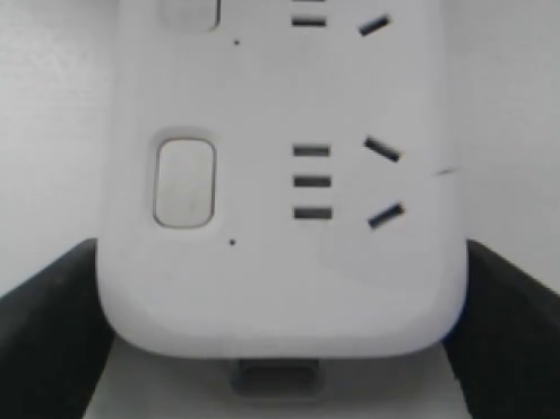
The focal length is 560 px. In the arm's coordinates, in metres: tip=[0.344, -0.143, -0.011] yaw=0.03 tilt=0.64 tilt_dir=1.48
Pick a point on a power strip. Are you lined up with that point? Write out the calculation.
Power strip: pixel (280, 134)
Going straight down, the gripper lands at: (284, 302)
Offset right in the image: about -0.003 m
Offset up in the image: about 0.032 m
Image right, in the arm's axes = (cos(yaw), sin(yaw)) = (cos(0.03), sin(0.03)) = (1.000, 0.030)
Image up, in the arm's axes = (-sin(yaw), cos(yaw)) = (-0.030, 1.000)
Move = offset right * image right + offset up * image up = -0.003 * (1.000, 0.030) + 0.032 * (-0.030, 1.000) = (-0.004, 0.032) m
Goal = tip + move = (0.344, -0.143) + (-0.004, 0.032) = (0.340, -0.111) m
Distance to move = sqrt((-0.004)^2 + 0.032^2) = 0.032 m
Lined up (within 0.02 m)? 0.032 >= 0.02, so no
